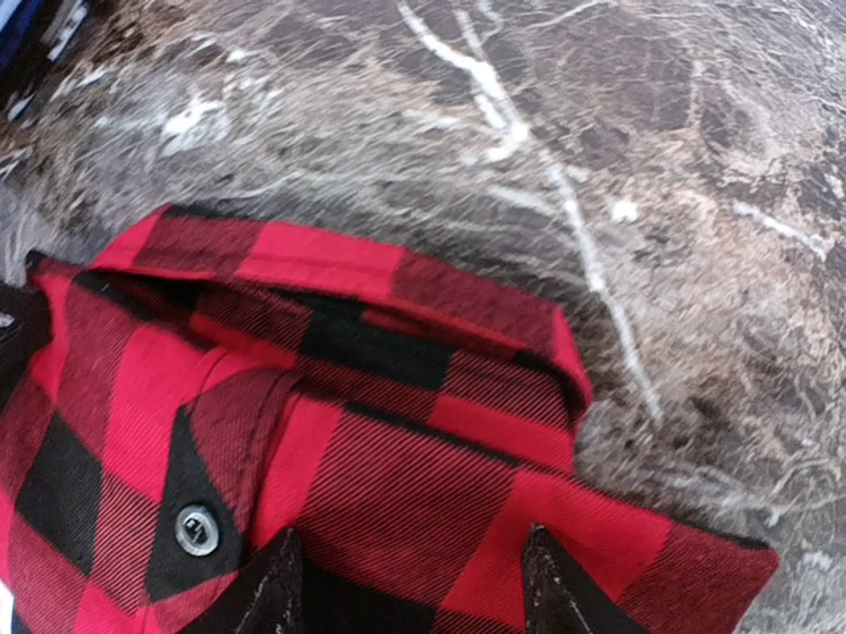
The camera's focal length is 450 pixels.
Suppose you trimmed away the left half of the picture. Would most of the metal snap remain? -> No
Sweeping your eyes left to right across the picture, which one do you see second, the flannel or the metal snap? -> The flannel
